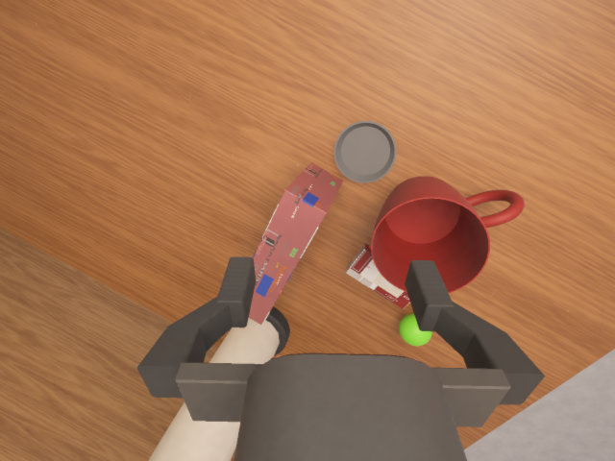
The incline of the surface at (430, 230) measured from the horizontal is 0°.
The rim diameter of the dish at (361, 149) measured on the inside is 6 centimetres.
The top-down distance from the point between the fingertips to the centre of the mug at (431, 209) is 8 centimetres.
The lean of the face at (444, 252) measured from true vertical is 7°.
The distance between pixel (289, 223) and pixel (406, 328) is 20 centimetres.
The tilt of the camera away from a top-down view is 29°.
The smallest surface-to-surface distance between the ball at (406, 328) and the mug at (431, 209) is 9 centimetres.
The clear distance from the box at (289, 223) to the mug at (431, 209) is 4 centimetres.
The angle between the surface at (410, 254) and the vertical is 8°.
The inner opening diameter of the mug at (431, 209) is 9 centimetres.
